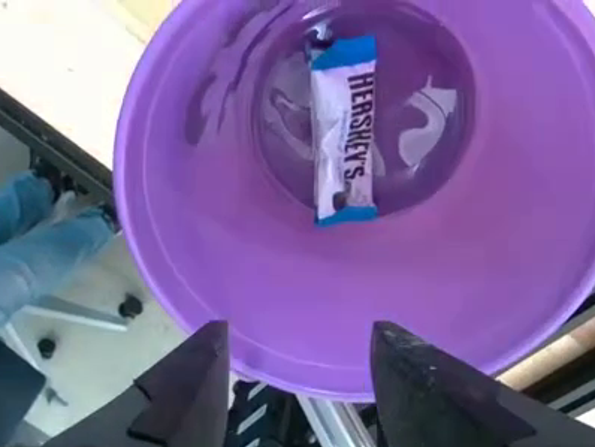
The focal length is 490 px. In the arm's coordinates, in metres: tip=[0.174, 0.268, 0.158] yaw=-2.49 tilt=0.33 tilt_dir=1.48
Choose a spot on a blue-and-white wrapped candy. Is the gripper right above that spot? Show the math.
Blue-and-white wrapped candy: at (343, 127)
Spot straight below the gripper: (360, 136)
Offset right in the image ~ -0.008 m
Offset up in the image ~ 0.004 m
Image right, in the arm's axes = (cos(yaw), sin(yaw)) = (cos(-2.49), sin(-2.49)) = (-0.795, -0.606)
Image up, in the arm's axes = (-sin(yaw), cos(yaw)) = (0.606, -0.795)
Move = offset right * image right + offset up * image up = -0.008 * (-0.795, -0.606) + 0.004 * (0.606, -0.795) = (0.009, 0.002) m
Target = tip + move = (0.174, 0.268) + (0.009, 0.002) = (0.183, 0.270) m
Length of the move = sqrt(0.009**2 + 0.002**2) = 0.009 m
Lined up (within 0.02 m)? 0.009 < 0.02, so yes
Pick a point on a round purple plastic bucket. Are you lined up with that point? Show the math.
Round purple plastic bucket: at (538, 299)
Spot straight below the gripper: (360, 136)
Offset right in the image ~ 0.063 m
Offset up in the image ~ -0.018 m
Image right, in the arm's axes = (cos(yaw), sin(yaw)) = (cos(-2.49), sin(-2.49)) = (-0.795, -0.606)
Image up, in the arm's axes = (-sin(yaw), cos(yaw)) = (0.606, -0.795)
Move = offset right * image right + offset up * image up = 0.063 * (-0.795, -0.606) + (-0.018) * (0.606, -0.795) = (-0.061, -0.024) m
Target = tip + move = (0.174, 0.268) + (-0.061, -0.024) = (0.113, 0.244) m
Length of the move = sqrt((-0.061)**2 + (-0.024)**2) = 0.066 m
Lined up (within 0.02 m)? 0.066 >= 0.02, so no
